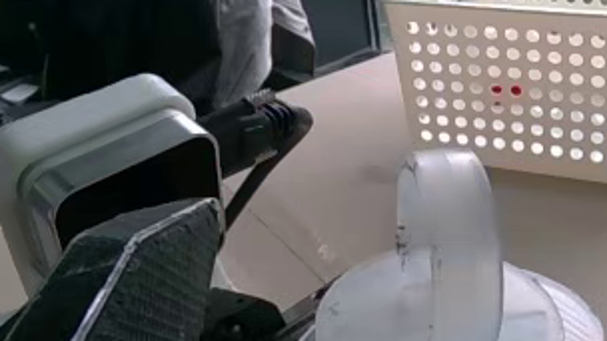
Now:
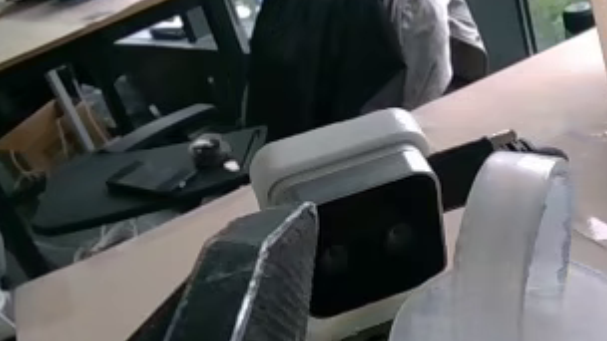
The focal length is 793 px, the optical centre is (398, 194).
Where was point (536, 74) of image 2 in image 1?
[343, 91]
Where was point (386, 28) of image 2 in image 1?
[203, 9]
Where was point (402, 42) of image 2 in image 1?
[219, 27]
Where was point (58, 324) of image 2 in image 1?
out of view
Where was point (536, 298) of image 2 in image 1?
moved
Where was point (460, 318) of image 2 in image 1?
moved
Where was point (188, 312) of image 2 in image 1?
on the gripper
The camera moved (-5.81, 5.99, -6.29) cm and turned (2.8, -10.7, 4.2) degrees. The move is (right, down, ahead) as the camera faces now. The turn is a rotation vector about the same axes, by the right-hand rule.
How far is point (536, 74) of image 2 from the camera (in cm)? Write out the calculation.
Match in image 1: (343, 91)
Lens distortion: small
With the camera's turn undone = (343, 91) rotated by (-2.8, 10.7, -4.2) degrees = (485, 129)
Shift in y = 129 - 74 = 55 px
Pixels from centre = 129 - 194 = -65 px
Depth = (focal length × move down - pixels from centre × move ahead) / shift = (793 × 5.99 - (-65) × (-6.29)) / 55 = (4750.07 - 408.85) / 55 = 4341.22 / 55 = 78.9 cm
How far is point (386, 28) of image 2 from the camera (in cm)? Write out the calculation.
Match in image 1: (203, 9)
Lens distortion: small
With the camera's turn undone = (203, 9) rotated by (-2.8, 10.7, -4.2) degrees = (345, 63)
Shift in x = 345 - 386 = -41 px
Pixels from centre = 345 - 398 = -53 px
Depth = (focal length × move right - pixels from centre × move ahead) / shift = (793 × (-5.81) - (-53) × (-6.29)) / (-41) = (-4607.33 - 333.37) / (-41) = -4940.7 / (-41) = 120.5 cm
